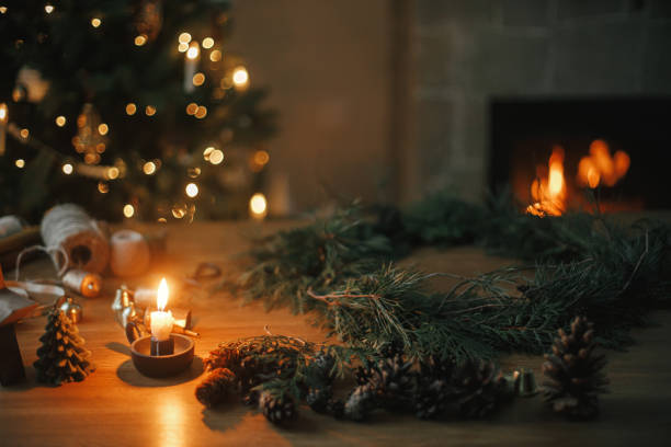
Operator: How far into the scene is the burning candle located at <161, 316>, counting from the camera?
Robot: 638 mm
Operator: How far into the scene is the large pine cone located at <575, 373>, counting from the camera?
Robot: 587 mm
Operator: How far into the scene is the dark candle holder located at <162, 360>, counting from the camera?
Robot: 639 mm
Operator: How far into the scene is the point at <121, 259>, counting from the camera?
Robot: 899 mm
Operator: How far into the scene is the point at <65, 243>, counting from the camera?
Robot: 852 mm
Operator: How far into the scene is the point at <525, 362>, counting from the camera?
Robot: 674 mm
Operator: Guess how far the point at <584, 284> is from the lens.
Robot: 727 mm
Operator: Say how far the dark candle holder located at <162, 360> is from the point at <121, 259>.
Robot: 298 mm
